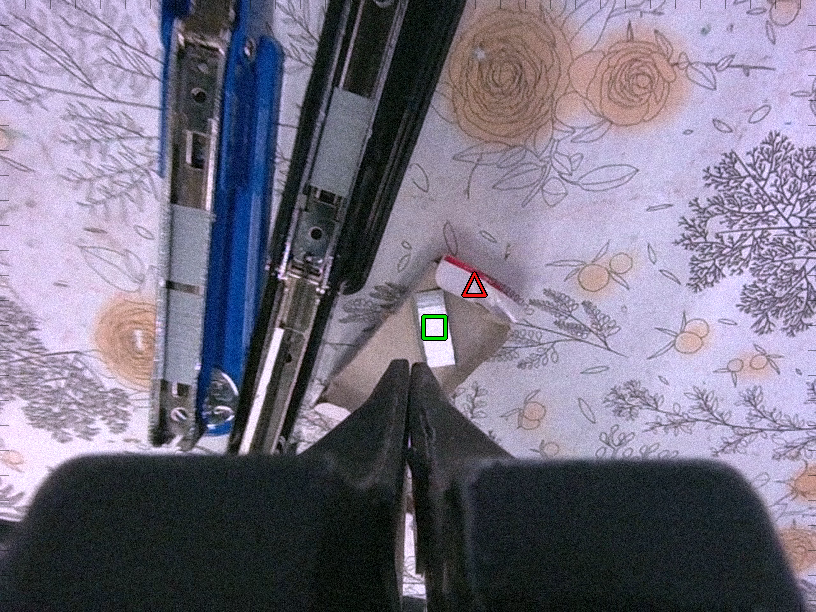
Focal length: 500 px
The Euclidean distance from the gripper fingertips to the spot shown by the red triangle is 2.0 inches.
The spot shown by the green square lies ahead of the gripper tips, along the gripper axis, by 1.5 inches.
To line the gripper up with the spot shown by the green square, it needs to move 0.3 inches right.
